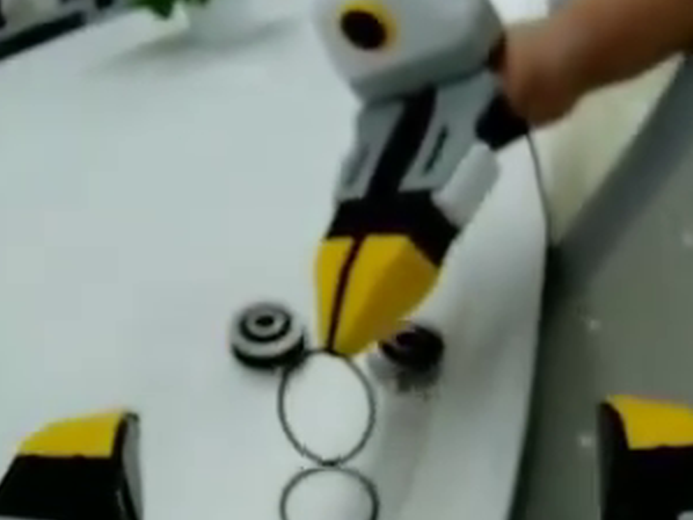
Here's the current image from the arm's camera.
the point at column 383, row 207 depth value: 20.5 centimetres
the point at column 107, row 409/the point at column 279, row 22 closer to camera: the point at column 107, row 409
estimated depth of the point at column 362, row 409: 25.3 centimetres
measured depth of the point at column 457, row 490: 21.3 centimetres
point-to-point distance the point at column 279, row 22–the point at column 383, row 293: 97.2 centimetres
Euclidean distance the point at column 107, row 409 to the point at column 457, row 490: 18.8 centimetres
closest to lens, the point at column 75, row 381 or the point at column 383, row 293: the point at column 383, row 293
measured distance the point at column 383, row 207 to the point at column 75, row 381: 21.0 centimetres
